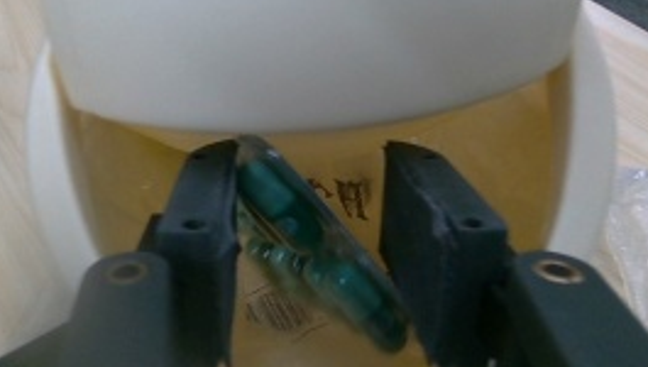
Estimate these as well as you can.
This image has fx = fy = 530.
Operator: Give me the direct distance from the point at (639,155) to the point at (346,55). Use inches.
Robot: 11.7 inches.
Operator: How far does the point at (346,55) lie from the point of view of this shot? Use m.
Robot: 0.070 meters.
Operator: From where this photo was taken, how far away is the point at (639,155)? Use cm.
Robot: 31.5 centimeters.
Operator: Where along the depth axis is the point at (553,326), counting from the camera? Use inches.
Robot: 2.5 inches.
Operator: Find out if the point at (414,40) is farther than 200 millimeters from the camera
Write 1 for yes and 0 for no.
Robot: 0
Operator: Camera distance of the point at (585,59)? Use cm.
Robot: 10.4 centimeters.
